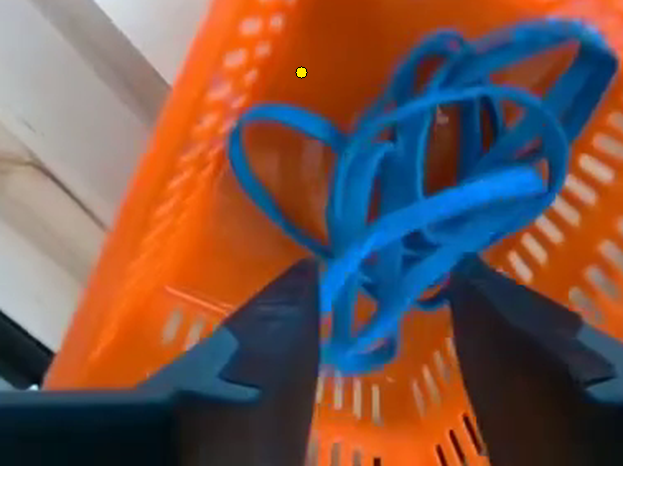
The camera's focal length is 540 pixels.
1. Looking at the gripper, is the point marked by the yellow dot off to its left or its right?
left
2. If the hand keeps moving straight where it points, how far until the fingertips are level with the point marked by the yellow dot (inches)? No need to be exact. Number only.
2
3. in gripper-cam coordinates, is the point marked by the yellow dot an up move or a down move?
up
